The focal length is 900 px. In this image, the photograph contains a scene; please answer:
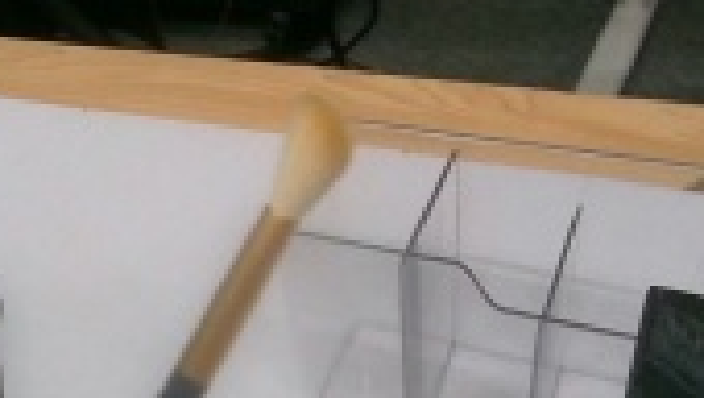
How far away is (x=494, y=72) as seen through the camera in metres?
1.705

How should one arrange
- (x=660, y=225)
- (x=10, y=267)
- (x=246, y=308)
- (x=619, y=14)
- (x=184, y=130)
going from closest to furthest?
(x=246, y=308) < (x=660, y=225) < (x=10, y=267) < (x=184, y=130) < (x=619, y=14)

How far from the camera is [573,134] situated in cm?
50.9

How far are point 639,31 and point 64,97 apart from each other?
1322 millimetres

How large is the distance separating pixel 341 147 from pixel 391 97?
1.335ft

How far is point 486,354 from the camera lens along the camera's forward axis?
28.2 cm

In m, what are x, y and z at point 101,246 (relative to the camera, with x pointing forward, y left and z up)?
(0.435, 0.124, -0.023)

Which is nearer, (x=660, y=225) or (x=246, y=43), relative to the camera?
(x=660, y=225)

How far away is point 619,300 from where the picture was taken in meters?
0.312

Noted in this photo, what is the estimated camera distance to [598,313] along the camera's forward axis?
313 mm

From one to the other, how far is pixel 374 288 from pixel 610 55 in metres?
1.443

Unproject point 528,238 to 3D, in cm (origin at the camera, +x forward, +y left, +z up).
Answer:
(31.7, -5.8, -1.4)

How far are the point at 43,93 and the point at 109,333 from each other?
260 mm

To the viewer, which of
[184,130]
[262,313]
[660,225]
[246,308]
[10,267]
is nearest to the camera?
[246,308]

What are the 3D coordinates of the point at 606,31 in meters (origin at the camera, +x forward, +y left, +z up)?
(1.697, -0.437, 0.287)

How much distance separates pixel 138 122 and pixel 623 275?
30.6 cm

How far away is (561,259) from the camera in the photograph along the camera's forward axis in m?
0.288

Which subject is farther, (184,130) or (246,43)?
(246,43)

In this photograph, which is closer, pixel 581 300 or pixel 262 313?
pixel 581 300

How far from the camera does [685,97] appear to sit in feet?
5.239

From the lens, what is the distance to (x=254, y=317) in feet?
1.276

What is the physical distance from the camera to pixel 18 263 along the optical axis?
0.428 m

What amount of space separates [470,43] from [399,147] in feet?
4.952
